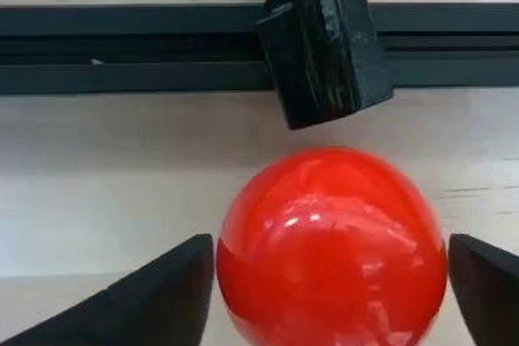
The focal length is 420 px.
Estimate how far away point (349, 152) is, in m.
0.10
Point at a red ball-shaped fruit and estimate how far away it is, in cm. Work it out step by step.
Pixel: (332, 261)
Edges: (229, 210), (436, 313)
Apparent span = sqrt((436 - 229)^2 + (313 - 210)^2) = 231 px
Real span ≈ 5.2 cm
Distance = focal length * real span / apparent span = 420 * 5.2 / 231 = 9.5 cm
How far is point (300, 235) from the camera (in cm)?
8.7
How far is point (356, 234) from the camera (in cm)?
8.7
